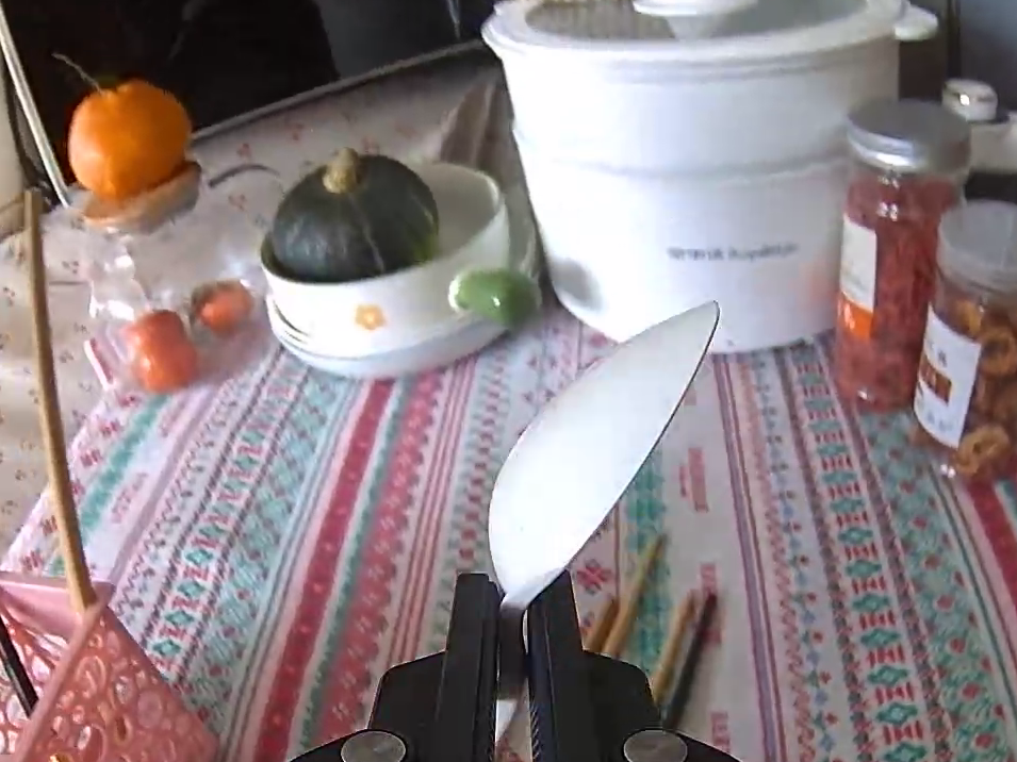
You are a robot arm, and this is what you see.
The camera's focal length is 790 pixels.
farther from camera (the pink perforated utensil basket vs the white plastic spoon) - the pink perforated utensil basket
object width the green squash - 98 millimetres
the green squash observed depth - 436 millimetres
